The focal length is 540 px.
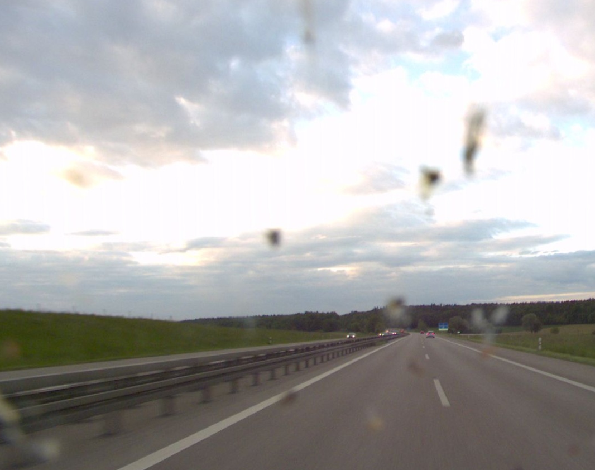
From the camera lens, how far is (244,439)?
755 centimetres

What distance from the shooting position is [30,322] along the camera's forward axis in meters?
47.0

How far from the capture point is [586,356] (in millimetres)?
24344

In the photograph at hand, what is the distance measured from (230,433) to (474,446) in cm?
366

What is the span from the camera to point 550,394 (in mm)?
11060

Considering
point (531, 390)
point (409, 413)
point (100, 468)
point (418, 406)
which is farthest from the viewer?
point (531, 390)

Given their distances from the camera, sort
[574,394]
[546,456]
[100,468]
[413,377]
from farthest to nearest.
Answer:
[413,377]
[574,394]
[100,468]
[546,456]

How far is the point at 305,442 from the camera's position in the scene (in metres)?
7.18

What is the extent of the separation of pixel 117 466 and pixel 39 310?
53.0 m

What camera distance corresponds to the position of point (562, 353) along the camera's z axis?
27.8 meters

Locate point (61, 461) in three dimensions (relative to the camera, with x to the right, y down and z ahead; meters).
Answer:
(-2.83, 2.78, 7.12)

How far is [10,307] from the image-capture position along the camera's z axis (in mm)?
51665

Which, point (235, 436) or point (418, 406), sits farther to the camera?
point (418, 406)

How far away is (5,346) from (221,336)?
36243mm

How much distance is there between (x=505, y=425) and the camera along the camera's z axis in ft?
24.6

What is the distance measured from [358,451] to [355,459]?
419mm

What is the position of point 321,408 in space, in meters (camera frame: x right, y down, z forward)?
(0.49, 3.31, 10.34)

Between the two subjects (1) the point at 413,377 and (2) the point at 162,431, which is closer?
(2) the point at 162,431

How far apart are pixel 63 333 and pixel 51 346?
5267 millimetres

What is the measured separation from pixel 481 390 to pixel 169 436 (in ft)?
24.5

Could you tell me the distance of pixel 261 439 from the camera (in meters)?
7.58

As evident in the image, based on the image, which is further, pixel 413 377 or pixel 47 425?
pixel 413 377

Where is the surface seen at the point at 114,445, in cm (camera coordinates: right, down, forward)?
(-246, 290, 790)
